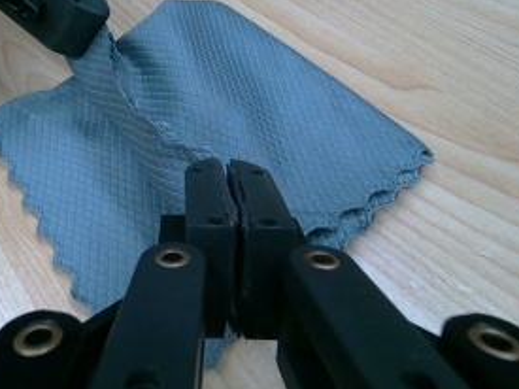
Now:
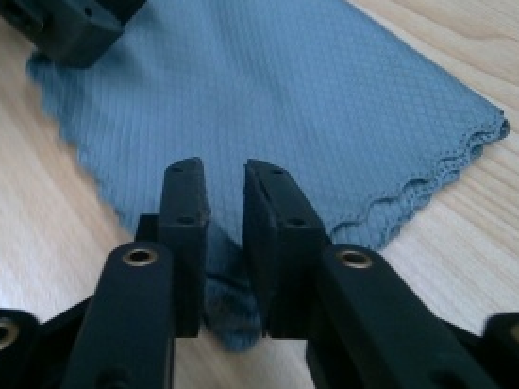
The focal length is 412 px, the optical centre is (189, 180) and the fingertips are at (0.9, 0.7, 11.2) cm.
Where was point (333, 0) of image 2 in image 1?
[280, 45]
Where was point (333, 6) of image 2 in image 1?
[281, 50]
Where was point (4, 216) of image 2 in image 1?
out of view
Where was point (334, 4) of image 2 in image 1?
[282, 48]
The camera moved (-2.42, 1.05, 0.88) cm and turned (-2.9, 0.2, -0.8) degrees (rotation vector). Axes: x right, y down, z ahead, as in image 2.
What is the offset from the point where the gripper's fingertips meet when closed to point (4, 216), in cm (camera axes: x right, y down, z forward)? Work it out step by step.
In image 1: out of view, so can't triangulate
Depth by eye ≈ 12.8 cm
Right of the camera = (x - centre x) · depth / focal length = (4 - 189) · 12.8 / 412 = -5.7 cm
Down from the camera = (y - centre y) · depth / focal length = (216 - 180) · 12.8 / 412 = 1.1 cm
Offset = (right, down, depth) - fingertips = (-5.7, 1.1, 12.8) - (0.9, 0.7, 11.2) = (-6.6, 0.4, 1.6) cm
Would closing now pinch that exact spot? no
